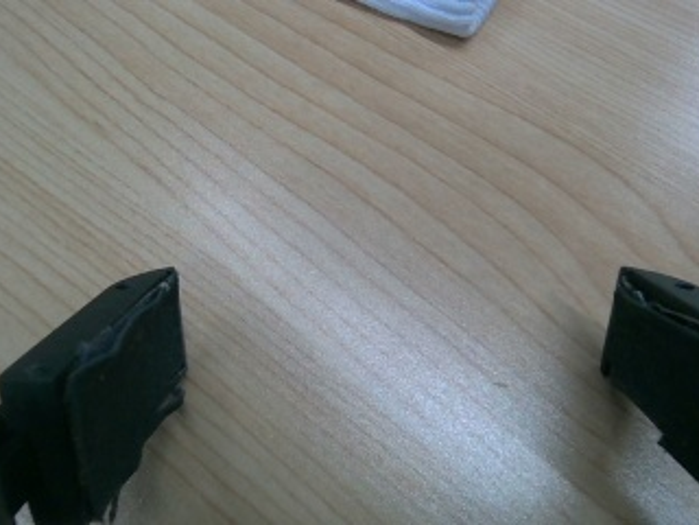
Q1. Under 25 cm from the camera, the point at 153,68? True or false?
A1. True.

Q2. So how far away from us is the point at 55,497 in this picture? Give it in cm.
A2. 6 cm.

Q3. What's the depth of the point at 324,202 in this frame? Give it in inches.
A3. 5 in.

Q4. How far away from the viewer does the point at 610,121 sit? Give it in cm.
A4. 13 cm.

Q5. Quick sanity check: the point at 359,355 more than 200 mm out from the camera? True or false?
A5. False.

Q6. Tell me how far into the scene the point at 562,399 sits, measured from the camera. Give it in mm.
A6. 96 mm.

